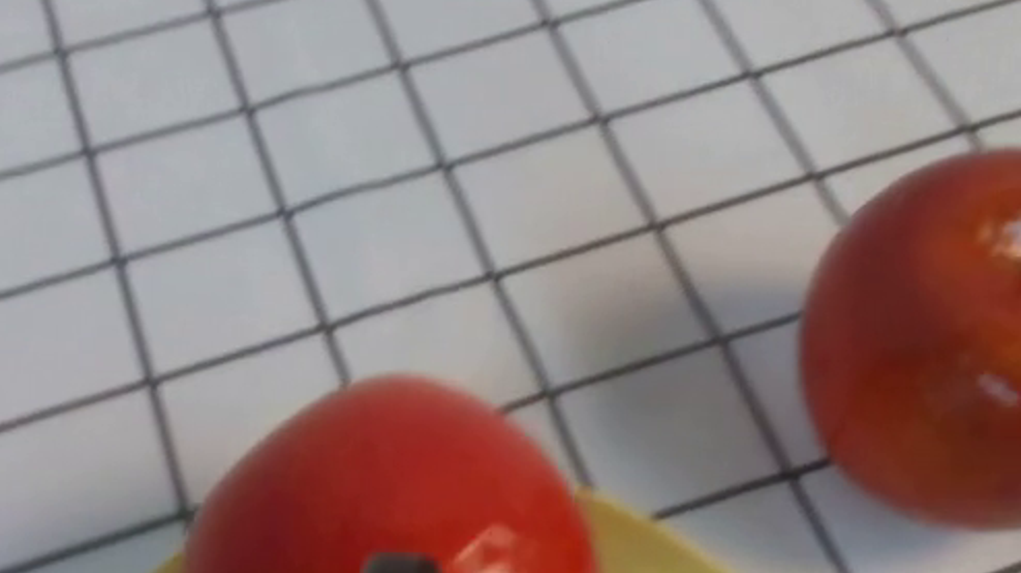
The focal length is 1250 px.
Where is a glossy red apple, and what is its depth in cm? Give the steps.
Pixel: (912, 309)
Opposite edges: (910, 176), (910, 511)
Apparent size = 511 - 176 = 335 px
True size ≈ 7.3 cm
Depth = focal length · true size / apparent size = 1250 · 7.3 / 335 = 27.2 cm
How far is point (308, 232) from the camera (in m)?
0.358
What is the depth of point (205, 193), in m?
0.366
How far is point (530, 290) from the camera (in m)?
0.346
